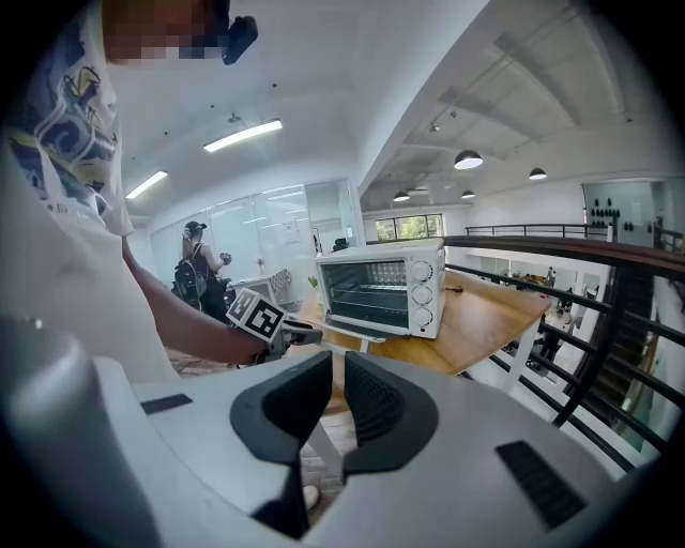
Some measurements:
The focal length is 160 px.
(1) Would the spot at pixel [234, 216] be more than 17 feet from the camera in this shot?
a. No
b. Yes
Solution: a.
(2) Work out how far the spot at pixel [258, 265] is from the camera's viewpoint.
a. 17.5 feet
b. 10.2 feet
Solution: b.
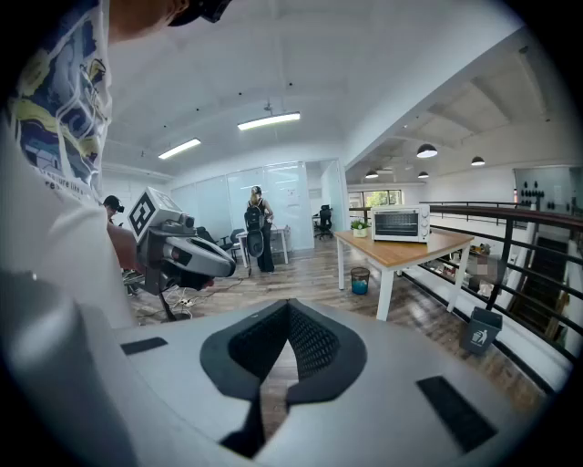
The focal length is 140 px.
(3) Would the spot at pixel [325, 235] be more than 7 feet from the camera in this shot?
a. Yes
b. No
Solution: a.
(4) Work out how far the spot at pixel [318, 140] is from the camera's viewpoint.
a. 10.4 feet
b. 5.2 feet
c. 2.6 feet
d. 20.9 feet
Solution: a.
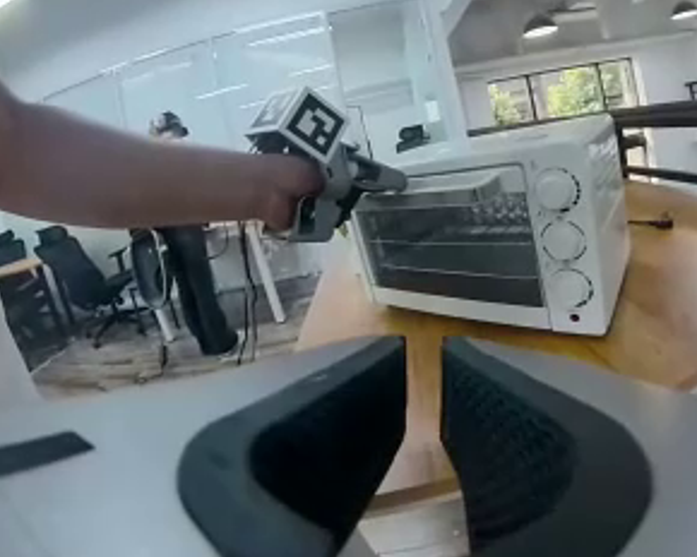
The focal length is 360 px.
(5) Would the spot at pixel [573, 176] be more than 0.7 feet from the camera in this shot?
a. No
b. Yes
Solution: b.
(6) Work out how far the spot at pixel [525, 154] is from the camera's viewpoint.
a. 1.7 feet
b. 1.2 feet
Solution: b.
